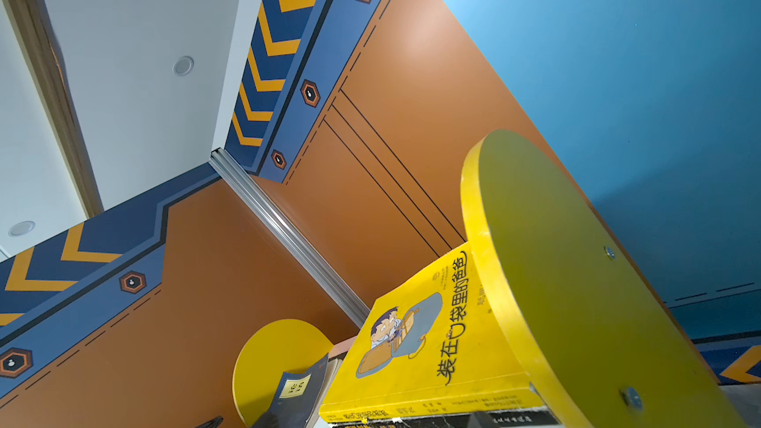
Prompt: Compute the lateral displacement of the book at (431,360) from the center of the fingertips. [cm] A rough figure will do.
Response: Right by 4 centimetres

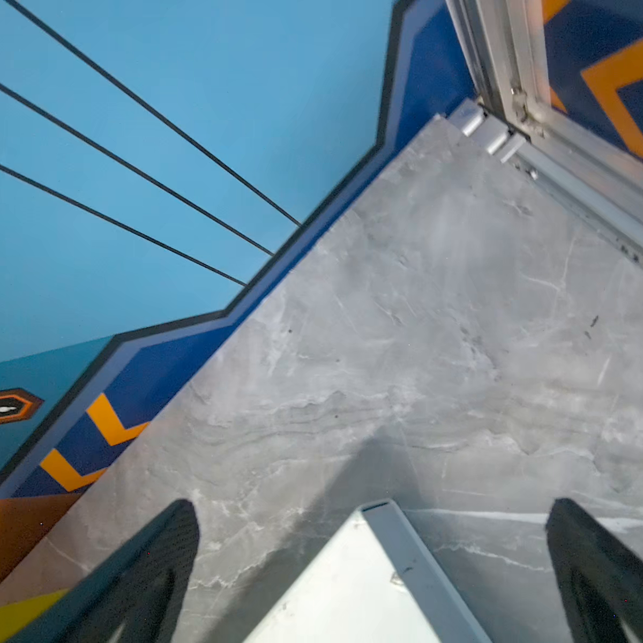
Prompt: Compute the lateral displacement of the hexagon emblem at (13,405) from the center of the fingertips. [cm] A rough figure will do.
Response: Left by 29 centimetres

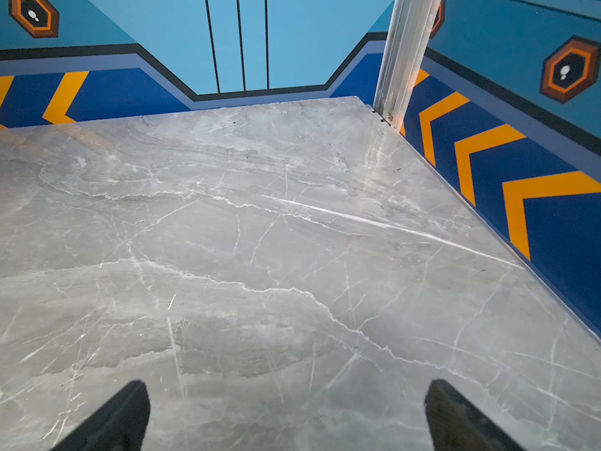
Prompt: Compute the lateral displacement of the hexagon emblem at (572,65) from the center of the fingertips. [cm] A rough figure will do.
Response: Right by 24 centimetres

